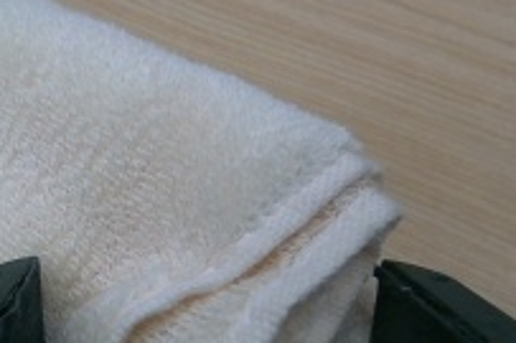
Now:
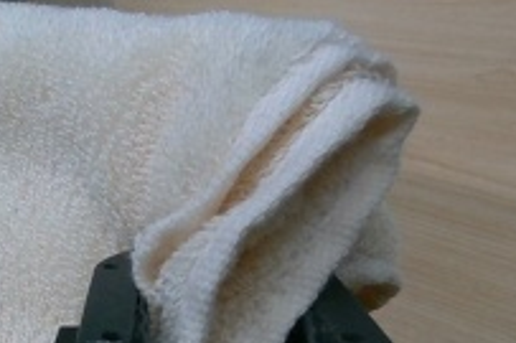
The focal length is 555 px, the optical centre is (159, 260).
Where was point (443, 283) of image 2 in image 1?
[392, 154]
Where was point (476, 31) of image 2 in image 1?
out of view
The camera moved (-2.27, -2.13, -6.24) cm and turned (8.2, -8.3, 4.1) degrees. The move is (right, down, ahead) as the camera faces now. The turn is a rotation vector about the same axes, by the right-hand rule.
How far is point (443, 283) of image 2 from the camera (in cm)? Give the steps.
Same point in image 1: (392, 154)
Lens distortion: small
Without the rotation = (392, 154) rotated by (-8.2, 8.3, -4.1) degrees = (482, 210)
Disparity in y = 210 - 283 = -73 px
Pixels from centre = 210 - 260 = -50 px
Depth = (focal length * move down - pixels from centre * move ahead) / disparity = (555 * (-2.13) - (-50) * (-6.24)) / (-73) = (-1182.15 - 312) / (-73) = -1494.15 / (-73) = 20.5 cm
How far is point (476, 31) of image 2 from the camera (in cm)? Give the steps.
Same point in image 1: out of view, so can't triangulate
Estimated depth: about 27.7 cm
